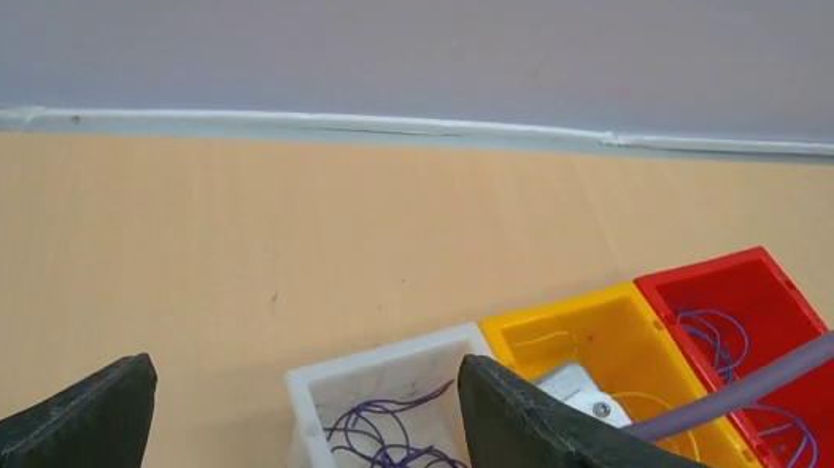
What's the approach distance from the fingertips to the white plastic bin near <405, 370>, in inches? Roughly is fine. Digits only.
5
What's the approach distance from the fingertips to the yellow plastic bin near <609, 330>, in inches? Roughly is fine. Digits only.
7
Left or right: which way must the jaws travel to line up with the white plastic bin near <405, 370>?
right
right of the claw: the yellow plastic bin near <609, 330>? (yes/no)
Yes.
